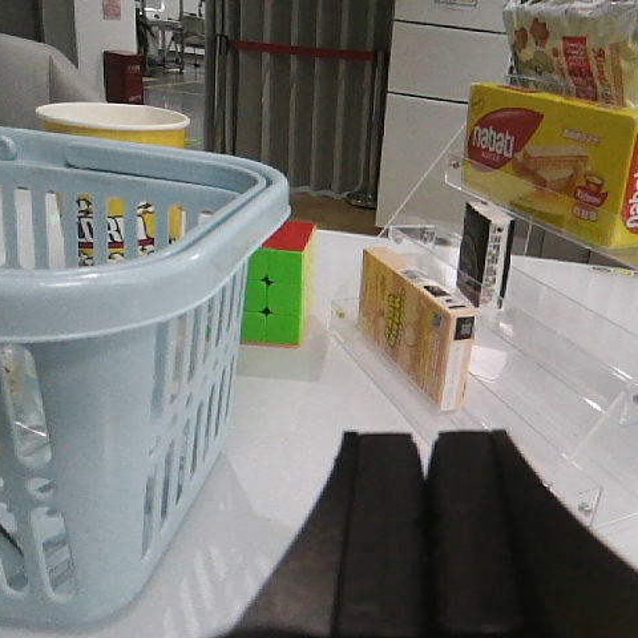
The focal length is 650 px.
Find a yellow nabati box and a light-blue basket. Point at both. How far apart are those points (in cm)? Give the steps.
Yellow nabati box: pixel (578, 165), depth ~ 47.2 cm
Light-blue basket: pixel (114, 352), depth ~ 22.9 cm
Offset in the image plane ~ 25.1 cm
Depth offset = 47.2 - 22.9 = 24.3 cm
Straight-line distance = sqrt(offset in the image plane**2 + depth offset**2) = sqrt(25.1**2 + 24.3**2) = 34.9 cm
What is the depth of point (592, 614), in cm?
7.0
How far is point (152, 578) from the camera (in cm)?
33.6
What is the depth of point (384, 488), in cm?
9.6
